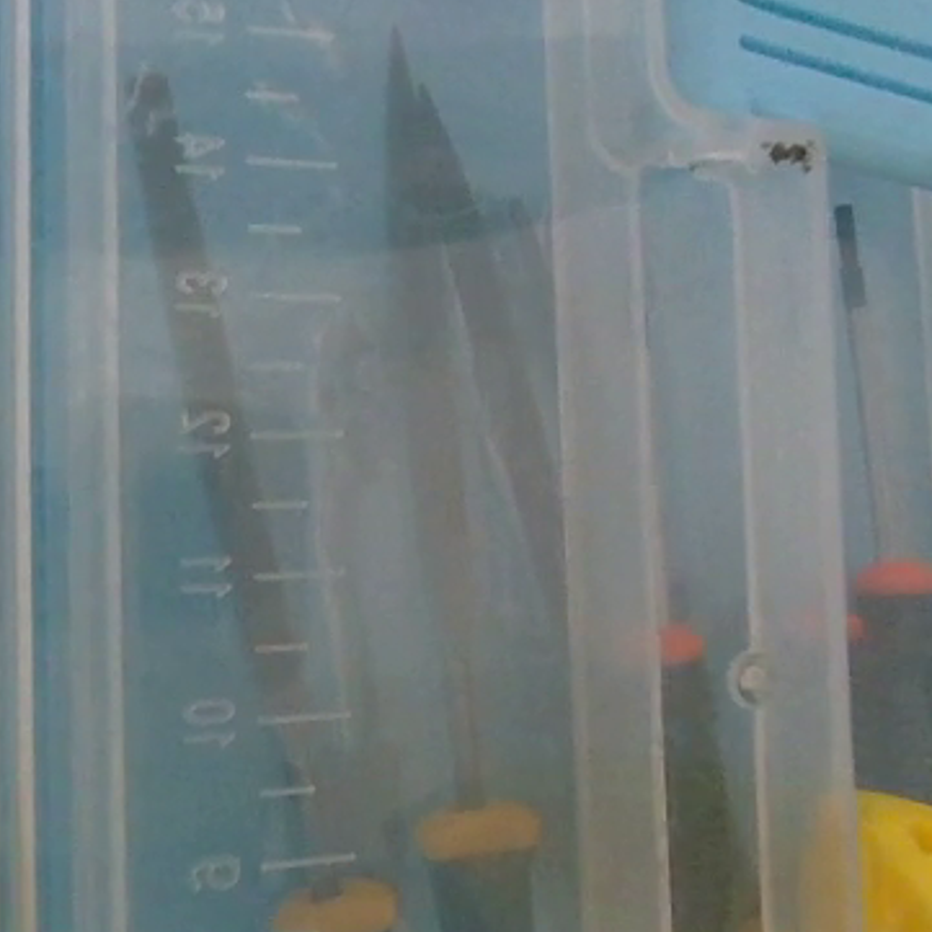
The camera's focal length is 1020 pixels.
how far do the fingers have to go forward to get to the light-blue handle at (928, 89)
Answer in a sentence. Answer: The fingertips would draw even with the light-blue handle at (928, 89) after a forward move of 4.2 cm.
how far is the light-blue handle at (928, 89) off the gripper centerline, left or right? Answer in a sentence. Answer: The lateral offset of the light-blue handle at (928, 89) from the gripper fingertips is 5.5 cm right.
